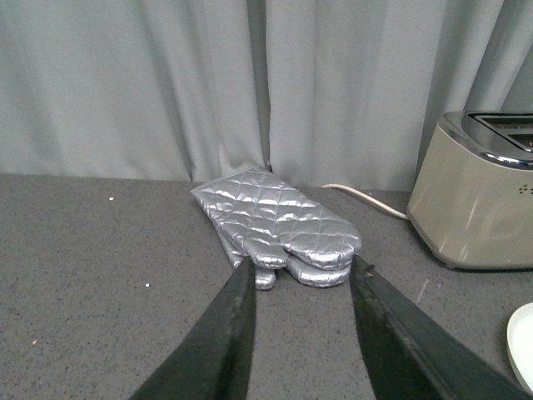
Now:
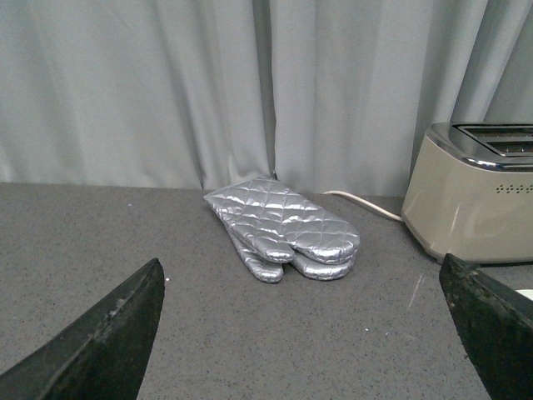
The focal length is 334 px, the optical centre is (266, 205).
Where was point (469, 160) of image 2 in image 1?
[488, 155]
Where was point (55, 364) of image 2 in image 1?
on the gripper
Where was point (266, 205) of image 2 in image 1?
[258, 201]
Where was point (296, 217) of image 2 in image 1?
[292, 214]
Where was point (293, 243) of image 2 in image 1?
[287, 246]
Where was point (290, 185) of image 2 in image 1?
[286, 178]
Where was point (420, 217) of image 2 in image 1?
[429, 216]
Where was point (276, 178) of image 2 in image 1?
[270, 170]
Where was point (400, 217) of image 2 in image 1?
[405, 215]
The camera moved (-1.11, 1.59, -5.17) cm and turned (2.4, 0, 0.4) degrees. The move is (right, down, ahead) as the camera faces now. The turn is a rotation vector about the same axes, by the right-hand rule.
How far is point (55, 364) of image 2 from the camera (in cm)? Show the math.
In image 1: it moves with the camera, so can't triangulate
Estimated depth: about 6.1 cm
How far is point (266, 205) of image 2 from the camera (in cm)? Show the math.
In image 1: (258, 201)
Lens distortion: small
Corrected for the turn = (258, 201) rotated by (-2.4, 0, -0.4) degrees = (258, 215)
Parallax in y = 215 - 205 = 10 px
Pixels from centre = 215 - 205 = 10 px
Depth = (focal length * move down - pixels from centre * move ahead) / parallax = (334 * 1.59 - 10 * (-5.17)) / 10 = (531.06 - (-51.7)) / 10 = 582.76 / 10 = 58.3 cm
